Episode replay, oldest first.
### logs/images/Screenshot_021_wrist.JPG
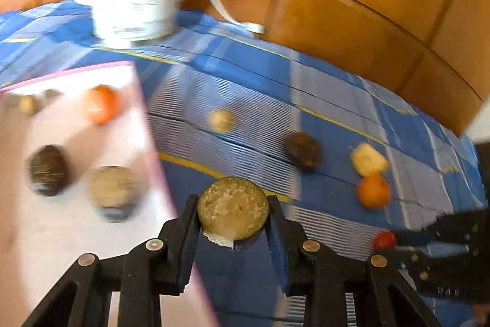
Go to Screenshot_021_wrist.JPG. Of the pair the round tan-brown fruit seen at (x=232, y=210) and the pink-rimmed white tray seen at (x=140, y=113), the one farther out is the pink-rimmed white tray.
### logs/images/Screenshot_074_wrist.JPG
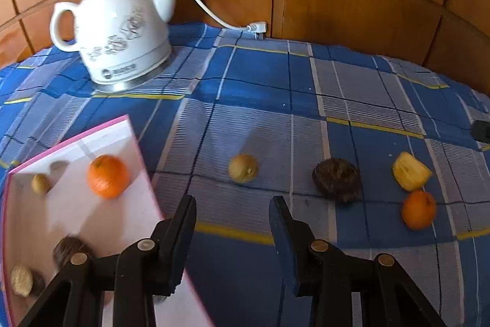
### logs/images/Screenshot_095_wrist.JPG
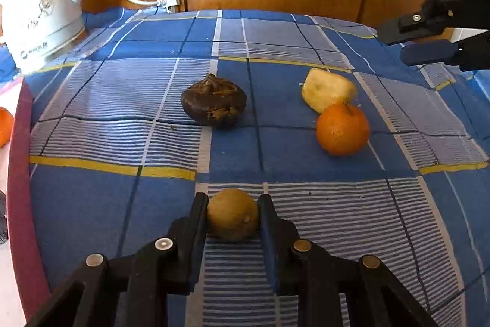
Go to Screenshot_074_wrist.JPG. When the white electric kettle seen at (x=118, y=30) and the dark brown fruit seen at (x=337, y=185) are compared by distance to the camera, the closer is the dark brown fruit.
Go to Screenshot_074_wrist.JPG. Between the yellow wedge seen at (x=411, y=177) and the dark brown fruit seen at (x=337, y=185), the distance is 10.0 centimetres.
